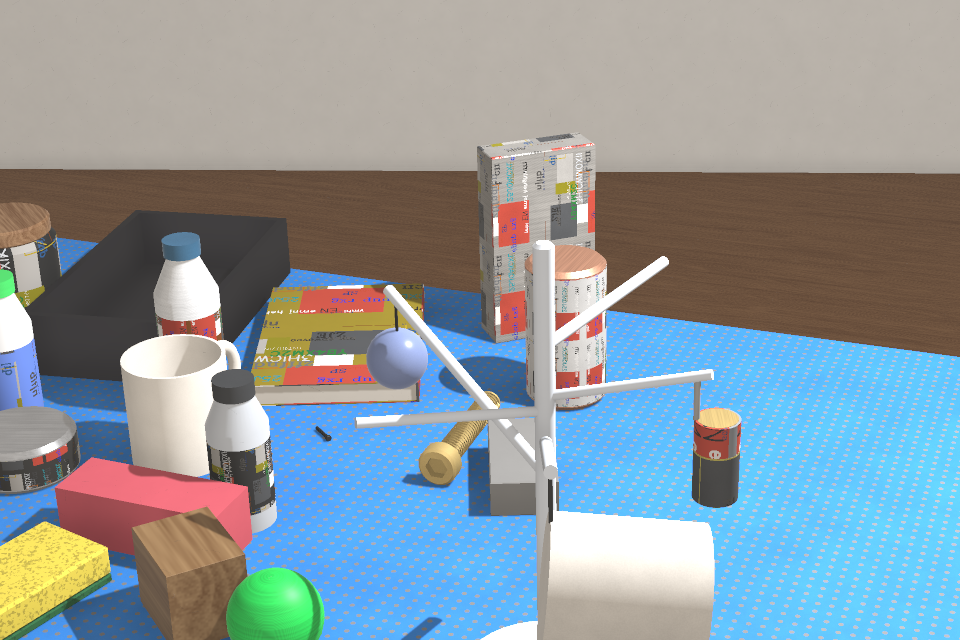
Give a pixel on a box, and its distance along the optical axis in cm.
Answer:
(526, 213), 145.8 cm

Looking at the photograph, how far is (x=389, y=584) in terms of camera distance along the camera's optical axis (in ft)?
3.775

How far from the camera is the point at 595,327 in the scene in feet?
4.439

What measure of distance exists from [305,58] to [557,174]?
2.787 metres

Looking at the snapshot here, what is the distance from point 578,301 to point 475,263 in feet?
7.699

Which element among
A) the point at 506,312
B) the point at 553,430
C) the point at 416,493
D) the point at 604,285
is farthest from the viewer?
the point at 506,312

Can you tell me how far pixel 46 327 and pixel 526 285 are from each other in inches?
16.47

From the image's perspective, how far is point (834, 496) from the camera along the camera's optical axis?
1242 millimetres

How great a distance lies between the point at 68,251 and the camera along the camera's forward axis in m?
1.726

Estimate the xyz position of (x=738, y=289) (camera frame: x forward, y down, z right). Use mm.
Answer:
(3512, -64, 538)

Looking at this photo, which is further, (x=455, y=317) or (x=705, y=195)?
(x=705, y=195)

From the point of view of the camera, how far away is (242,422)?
1183mm

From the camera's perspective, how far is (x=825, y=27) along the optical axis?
13.141 feet

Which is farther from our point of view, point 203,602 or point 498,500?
point 498,500

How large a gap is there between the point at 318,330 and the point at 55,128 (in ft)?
9.796

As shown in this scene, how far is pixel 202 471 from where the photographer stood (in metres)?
1.293

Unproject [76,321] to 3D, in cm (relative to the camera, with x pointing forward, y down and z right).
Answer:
(143.2, 0.1, -34.3)

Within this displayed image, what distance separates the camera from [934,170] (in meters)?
4.127

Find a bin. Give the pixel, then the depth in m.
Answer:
[132, 282], 1.639 m
